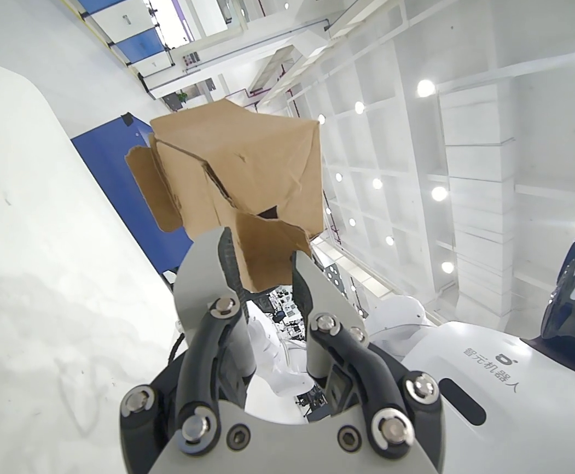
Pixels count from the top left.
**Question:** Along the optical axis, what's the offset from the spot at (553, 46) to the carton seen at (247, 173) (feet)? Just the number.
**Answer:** -7.0

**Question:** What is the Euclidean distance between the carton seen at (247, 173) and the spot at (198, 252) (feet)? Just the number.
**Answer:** 0.2

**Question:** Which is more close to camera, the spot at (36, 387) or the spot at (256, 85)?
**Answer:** spot at (36, 387)

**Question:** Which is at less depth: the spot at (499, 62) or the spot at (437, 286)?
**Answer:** spot at (499, 62)

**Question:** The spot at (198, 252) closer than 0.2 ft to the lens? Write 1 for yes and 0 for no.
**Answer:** 0

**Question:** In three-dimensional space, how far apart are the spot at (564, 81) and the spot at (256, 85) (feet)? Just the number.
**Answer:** 21.0

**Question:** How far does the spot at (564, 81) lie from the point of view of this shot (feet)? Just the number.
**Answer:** 7.7

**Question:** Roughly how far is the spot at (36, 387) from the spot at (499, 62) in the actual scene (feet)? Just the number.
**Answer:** 13.7

